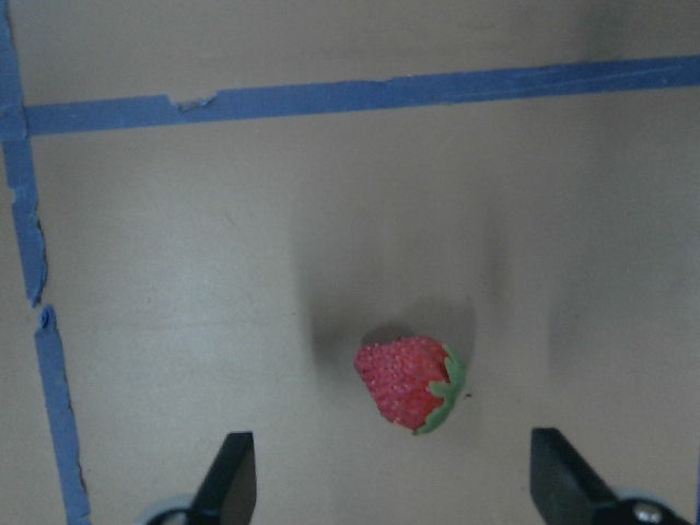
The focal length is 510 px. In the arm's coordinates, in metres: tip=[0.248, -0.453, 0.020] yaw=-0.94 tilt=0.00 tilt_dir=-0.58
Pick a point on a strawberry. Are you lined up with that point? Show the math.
Strawberry: pixel (413, 374)
Where the gripper would land: (384, 410)
Gap right in the picture ≈ 0.009 m
Gap up in the picture ≈ 0.022 m
Picture right, in the arm's axes = (cos(yaw), sin(yaw)) = (cos(-0.94), sin(-0.94)) = (0.590, -0.808)
Picture up, in the arm's axes = (-sin(yaw), cos(yaw)) = (0.808, 0.590)
Move = gap right × picture right + gap up × picture up = 0.009 × (0.590, -0.808) + 0.022 × (0.808, 0.590) = (0.023, 0.006) m
Goal = tip + move = (0.248, -0.453) + (0.023, 0.006) = (0.271, -0.447) m
Length of the move = √(0.023² + 0.006²) = 0.024 m
Lined up (within 0.02 m)? 0.024 ≥ 0.02, so no
